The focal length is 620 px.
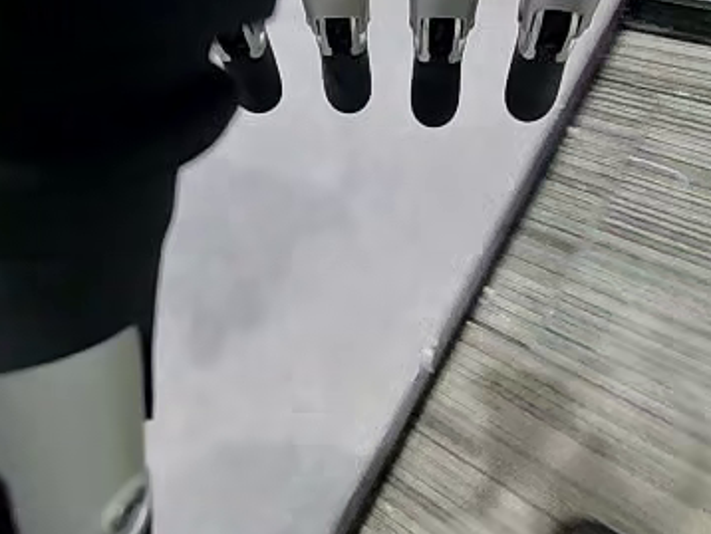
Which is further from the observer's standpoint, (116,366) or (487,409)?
(487,409)

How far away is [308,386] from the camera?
1.766ft

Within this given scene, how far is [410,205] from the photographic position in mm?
539

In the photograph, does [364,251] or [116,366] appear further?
[364,251]

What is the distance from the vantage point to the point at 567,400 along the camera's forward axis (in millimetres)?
625

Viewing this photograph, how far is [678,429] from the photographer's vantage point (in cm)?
57.4

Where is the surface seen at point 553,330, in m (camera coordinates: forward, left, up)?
(0.651, -0.208, -0.067)

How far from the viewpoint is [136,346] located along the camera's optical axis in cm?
8.1

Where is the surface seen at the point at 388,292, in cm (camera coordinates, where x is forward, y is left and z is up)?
(57.0, -3.0, -2.3)

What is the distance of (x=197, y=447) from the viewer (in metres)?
0.468

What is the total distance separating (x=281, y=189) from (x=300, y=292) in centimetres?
9.2

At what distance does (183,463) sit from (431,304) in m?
0.286

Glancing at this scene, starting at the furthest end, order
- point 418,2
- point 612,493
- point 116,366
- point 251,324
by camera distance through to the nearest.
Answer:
point 612,493, point 251,324, point 418,2, point 116,366

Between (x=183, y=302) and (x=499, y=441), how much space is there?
15.08 inches

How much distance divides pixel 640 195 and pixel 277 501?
0.477 meters

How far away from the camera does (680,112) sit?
2.163 feet

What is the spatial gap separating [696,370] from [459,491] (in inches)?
10.26

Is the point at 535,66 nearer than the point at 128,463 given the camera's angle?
No

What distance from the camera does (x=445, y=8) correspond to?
15.2 cm

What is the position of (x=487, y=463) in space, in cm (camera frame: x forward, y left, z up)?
(64.1, -13.5, -20.1)

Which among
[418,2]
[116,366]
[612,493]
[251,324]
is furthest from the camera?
[612,493]

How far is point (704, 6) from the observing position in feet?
2.054

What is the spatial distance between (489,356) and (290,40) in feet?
1.366
